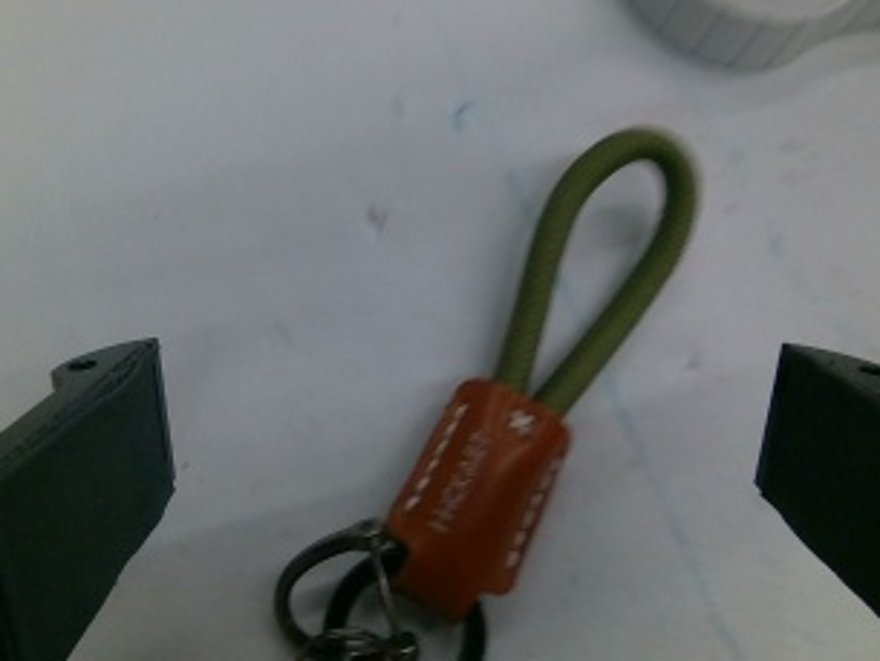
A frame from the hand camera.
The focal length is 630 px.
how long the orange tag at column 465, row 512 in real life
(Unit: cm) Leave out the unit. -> 3.9
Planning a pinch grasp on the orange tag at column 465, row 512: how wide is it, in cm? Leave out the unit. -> 2.3
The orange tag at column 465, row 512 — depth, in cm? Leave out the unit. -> 10.6
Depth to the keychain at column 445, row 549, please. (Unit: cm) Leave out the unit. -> 10.4
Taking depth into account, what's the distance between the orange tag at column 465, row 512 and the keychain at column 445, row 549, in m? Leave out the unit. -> 0.007
